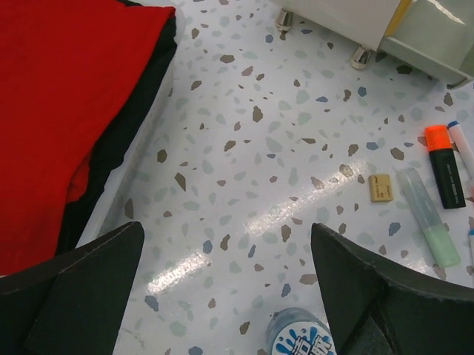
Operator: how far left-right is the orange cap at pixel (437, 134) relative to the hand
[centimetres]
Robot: right: 25.4
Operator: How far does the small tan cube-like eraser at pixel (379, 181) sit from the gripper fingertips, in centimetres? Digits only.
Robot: 26.4
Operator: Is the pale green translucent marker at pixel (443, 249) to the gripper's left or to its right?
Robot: right
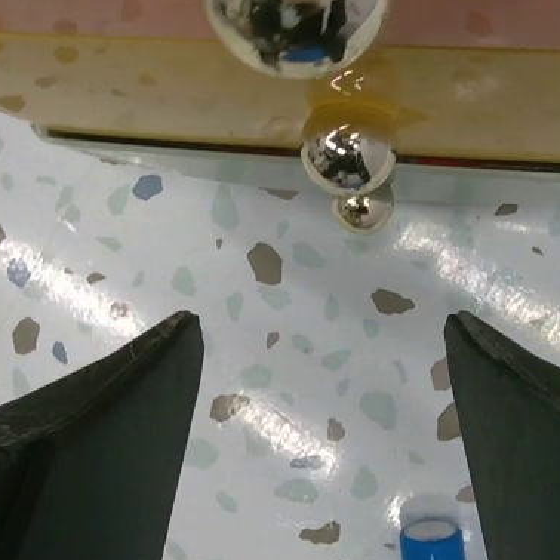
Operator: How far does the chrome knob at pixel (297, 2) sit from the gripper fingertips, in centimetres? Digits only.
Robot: 9.9
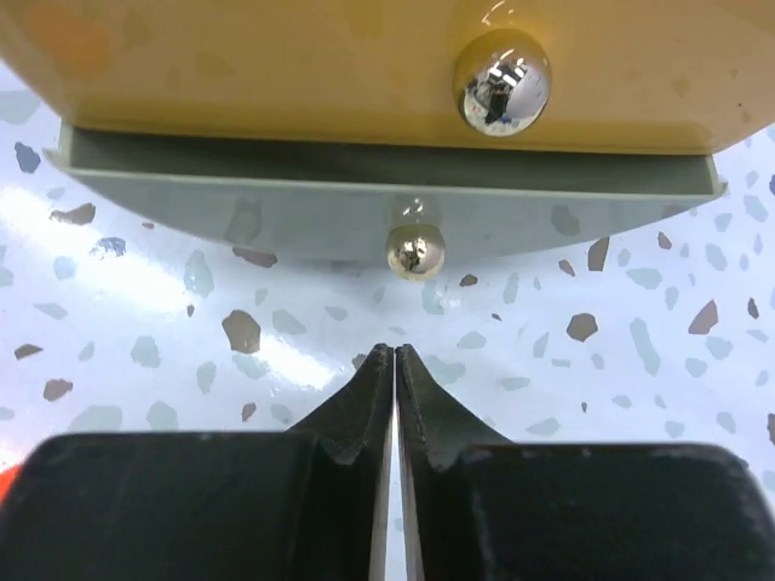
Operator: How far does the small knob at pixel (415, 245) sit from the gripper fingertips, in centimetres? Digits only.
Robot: 4.3
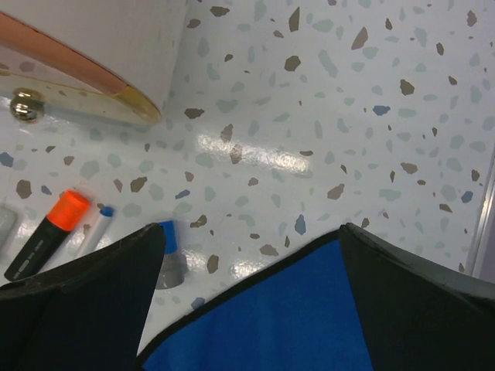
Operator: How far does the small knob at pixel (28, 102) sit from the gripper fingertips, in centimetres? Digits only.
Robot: 21.4
